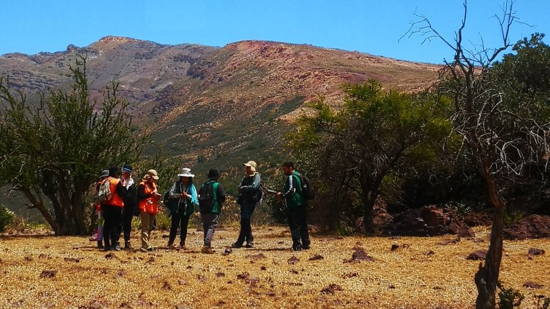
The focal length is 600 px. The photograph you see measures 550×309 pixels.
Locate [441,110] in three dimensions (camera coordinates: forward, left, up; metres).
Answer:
(19.48, -5.43, 1.44)

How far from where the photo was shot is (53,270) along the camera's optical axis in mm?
9266

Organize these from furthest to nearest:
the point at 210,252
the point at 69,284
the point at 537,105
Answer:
1. the point at 537,105
2. the point at 210,252
3. the point at 69,284

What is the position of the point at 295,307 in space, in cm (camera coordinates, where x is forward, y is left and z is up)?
(793, -27, -204)

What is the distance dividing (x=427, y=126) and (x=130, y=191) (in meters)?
8.98

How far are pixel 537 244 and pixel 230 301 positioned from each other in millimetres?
8211

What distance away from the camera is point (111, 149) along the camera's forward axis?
18.3 metres

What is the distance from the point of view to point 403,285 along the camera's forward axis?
9453mm

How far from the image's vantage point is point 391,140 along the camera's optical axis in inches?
716

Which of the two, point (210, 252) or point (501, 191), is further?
point (210, 252)

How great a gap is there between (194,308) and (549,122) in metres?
5.39

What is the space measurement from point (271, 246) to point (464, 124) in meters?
8.52

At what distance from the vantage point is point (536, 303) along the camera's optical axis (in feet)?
27.0

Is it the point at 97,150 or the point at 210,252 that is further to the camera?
the point at 97,150

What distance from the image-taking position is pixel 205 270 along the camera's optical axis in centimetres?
1025

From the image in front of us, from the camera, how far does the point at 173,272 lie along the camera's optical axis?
9.77 metres

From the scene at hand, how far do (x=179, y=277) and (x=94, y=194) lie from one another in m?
10.5

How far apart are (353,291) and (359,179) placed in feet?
32.3

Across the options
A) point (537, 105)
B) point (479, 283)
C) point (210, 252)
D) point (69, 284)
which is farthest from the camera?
point (537, 105)

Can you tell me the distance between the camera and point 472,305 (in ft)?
27.0

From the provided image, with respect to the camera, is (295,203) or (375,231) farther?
(375,231)

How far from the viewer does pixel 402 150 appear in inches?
711

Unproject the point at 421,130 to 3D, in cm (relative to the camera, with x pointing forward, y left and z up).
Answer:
(1769, -432, 72)
